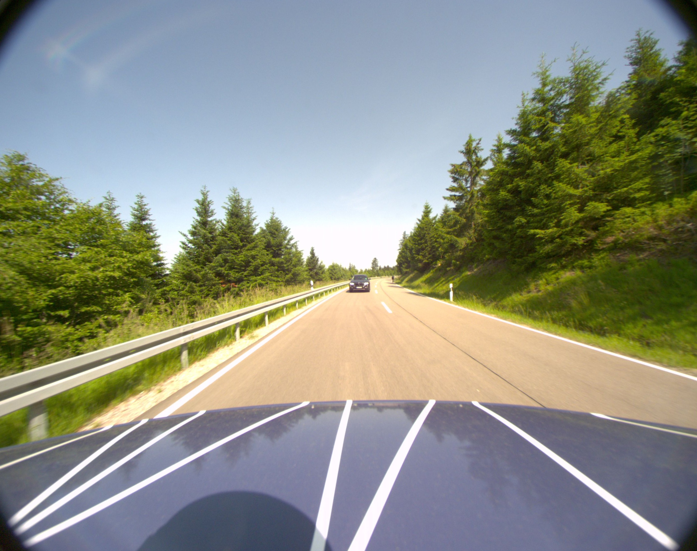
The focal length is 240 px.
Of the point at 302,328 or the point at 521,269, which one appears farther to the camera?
the point at 521,269

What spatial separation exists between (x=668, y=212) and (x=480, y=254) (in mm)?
12659

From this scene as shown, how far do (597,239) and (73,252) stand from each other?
19929mm

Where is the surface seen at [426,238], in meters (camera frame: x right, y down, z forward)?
(12.04, -6.26, 38.41)

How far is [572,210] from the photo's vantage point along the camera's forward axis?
10.7 m

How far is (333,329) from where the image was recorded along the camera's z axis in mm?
7675

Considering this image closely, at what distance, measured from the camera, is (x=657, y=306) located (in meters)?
6.53

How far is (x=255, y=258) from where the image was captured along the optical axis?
22.1 metres

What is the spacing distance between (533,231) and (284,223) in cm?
2194

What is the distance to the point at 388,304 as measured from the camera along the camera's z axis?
44.5ft

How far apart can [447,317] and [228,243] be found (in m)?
17.7

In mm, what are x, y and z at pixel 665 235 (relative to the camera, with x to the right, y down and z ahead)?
(9861, -1330, 7638)

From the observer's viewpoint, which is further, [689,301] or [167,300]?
[167,300]

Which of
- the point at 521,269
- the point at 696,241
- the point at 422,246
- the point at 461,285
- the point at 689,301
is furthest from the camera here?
the point at 422,246

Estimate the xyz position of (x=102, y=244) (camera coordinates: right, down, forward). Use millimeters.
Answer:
(-9248, -1267, 9138)

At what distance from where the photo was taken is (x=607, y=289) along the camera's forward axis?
811 centimetres

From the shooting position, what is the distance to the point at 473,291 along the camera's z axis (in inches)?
646

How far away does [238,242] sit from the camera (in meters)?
20.5

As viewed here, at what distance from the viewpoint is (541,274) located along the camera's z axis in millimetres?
11786

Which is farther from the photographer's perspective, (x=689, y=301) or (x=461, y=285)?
(x=461, y=285)

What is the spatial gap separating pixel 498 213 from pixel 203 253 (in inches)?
837

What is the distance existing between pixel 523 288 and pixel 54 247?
61.5 feet

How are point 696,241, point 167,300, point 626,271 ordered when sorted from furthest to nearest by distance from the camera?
point 167,300 → point 626,271 → point 696,241
